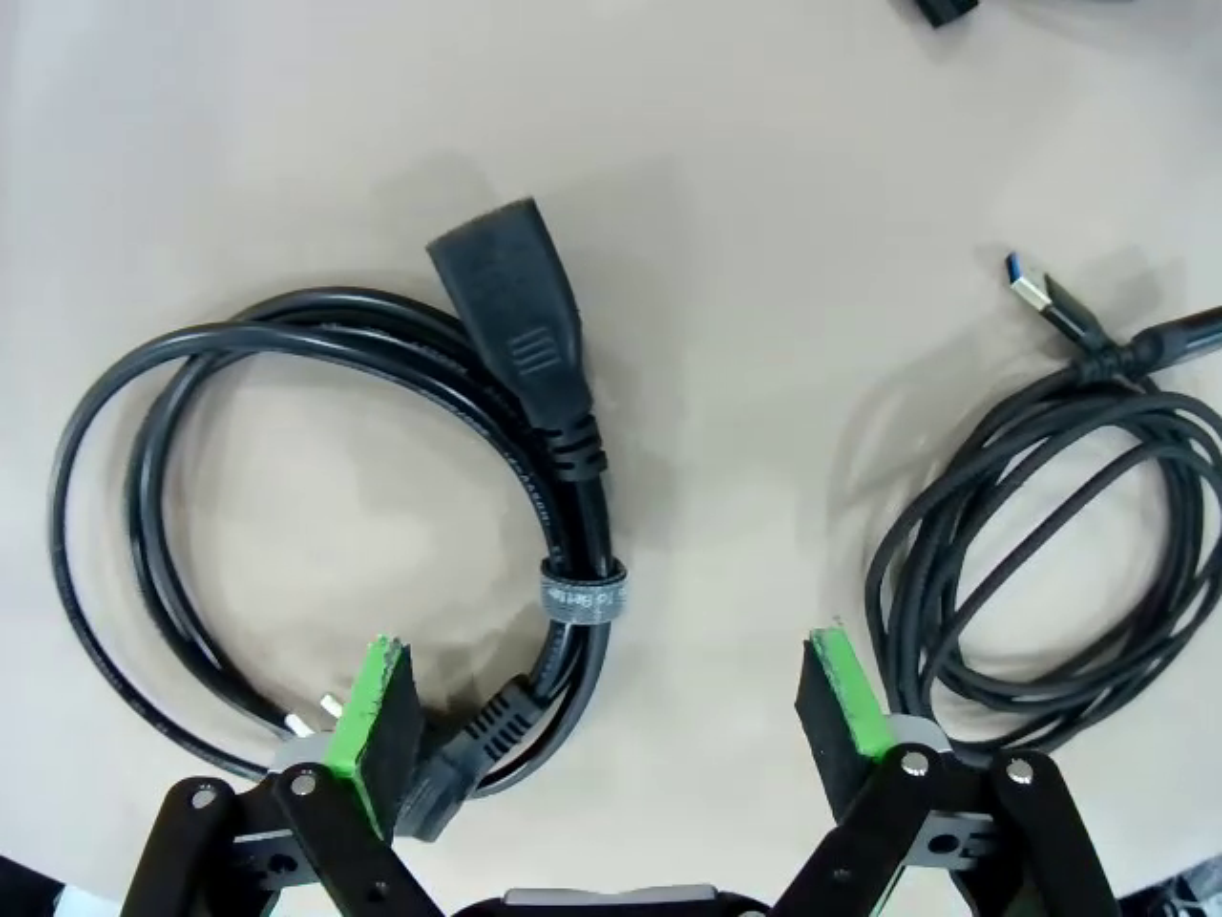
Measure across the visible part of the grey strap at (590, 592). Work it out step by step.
Real size ≈ 2.0 cm
Edge pixels: (543, 592), (625, 592)
Apparent size = 625 − 543 = 82 px
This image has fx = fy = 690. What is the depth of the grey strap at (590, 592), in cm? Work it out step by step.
Distance from the camera = focal length × real size ÷ apparent size = 690 × 2.0 ÷ 82 = 16.8 cm
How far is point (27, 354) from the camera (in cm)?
14.9
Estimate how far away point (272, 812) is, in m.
0.09
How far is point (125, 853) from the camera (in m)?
0.23
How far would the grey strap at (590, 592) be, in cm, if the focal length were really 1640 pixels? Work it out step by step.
Distance from the camera = focal length × real size ÷ apparent size = 1640 × 2.0 ÷ 82 = 40.0 cm
